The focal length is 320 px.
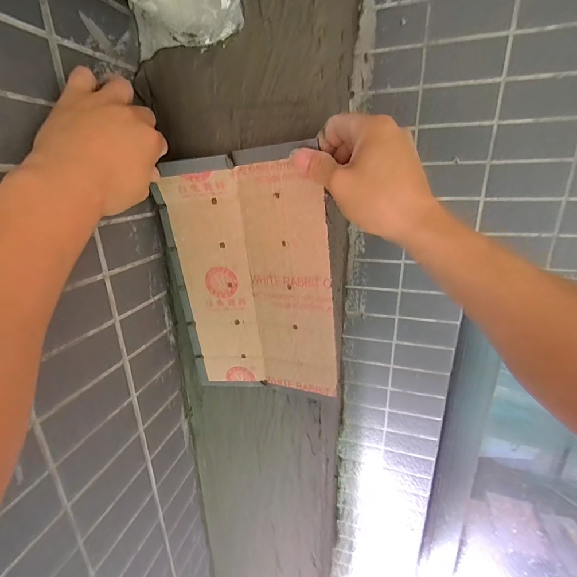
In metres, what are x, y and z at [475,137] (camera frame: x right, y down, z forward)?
(0.253, -0.204, 0.433)

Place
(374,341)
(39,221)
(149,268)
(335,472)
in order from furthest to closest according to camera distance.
(335,472), (374,341), (149,268), (39,221)

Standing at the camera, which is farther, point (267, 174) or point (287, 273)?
point (287, 273)

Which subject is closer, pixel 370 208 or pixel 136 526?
pixel 370 208

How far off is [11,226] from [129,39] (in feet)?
0.848

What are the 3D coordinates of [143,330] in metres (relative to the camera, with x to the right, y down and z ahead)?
(-0.172, 0.049, 0.379)

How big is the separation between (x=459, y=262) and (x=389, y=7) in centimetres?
39.6

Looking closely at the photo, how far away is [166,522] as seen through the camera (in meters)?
0.458

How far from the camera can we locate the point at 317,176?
283 millimetres

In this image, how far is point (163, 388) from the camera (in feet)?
1.408

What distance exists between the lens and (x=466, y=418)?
695 millimetres

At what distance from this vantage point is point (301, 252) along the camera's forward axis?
339 mm

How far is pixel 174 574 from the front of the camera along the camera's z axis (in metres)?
0.487

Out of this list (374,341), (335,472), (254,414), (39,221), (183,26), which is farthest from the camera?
(335,472)

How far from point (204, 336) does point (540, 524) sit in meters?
0.868

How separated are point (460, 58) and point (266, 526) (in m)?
0.755

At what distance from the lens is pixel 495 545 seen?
0.763m

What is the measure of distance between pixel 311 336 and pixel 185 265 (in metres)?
0.174

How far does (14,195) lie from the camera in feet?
0.645

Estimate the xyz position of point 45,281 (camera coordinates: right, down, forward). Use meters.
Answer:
(-0.146, -0.004, 0.192)

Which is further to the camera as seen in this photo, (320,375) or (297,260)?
(320,375)

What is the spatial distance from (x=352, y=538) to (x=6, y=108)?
3.212 ft

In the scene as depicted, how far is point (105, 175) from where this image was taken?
233 mm
